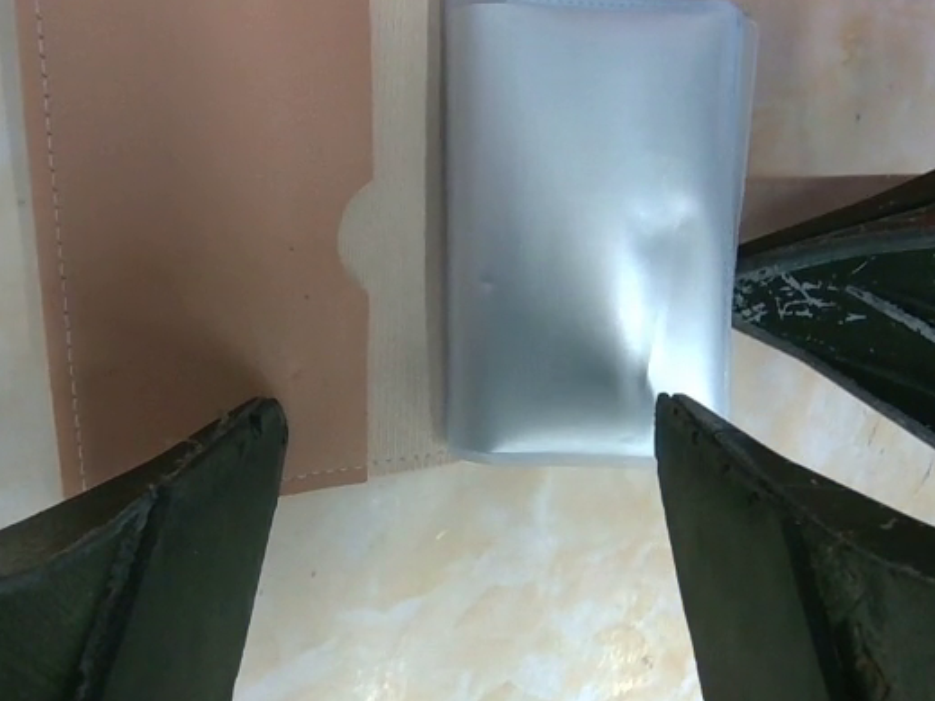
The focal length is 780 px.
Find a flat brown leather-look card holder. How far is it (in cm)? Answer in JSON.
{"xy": [211, 186], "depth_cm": 14.2}
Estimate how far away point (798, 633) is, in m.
0.084
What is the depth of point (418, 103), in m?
0.159
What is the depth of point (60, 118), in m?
0.128
